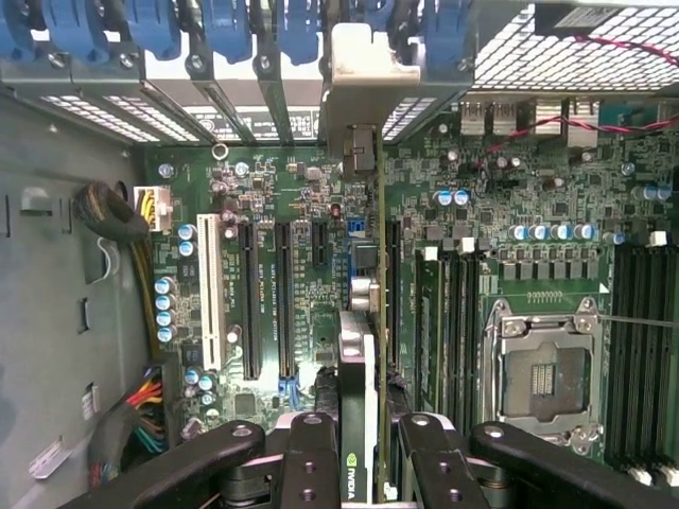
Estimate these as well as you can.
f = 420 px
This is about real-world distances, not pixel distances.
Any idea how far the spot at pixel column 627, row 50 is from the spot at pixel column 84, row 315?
Roughly 24.4 centimetres.

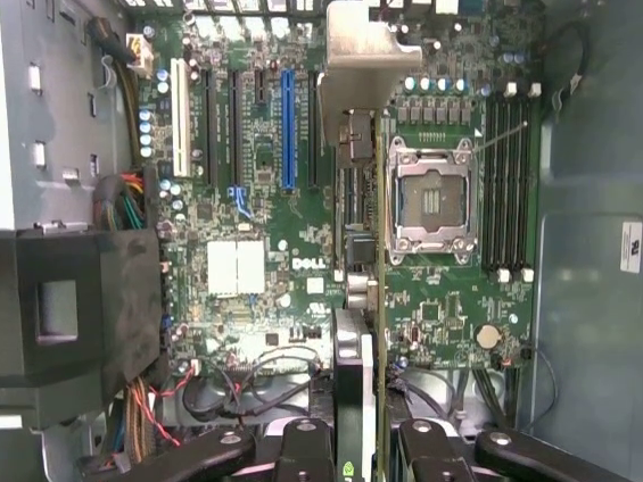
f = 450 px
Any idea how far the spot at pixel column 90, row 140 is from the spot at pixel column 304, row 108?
Roughly 15.4 centimetres.

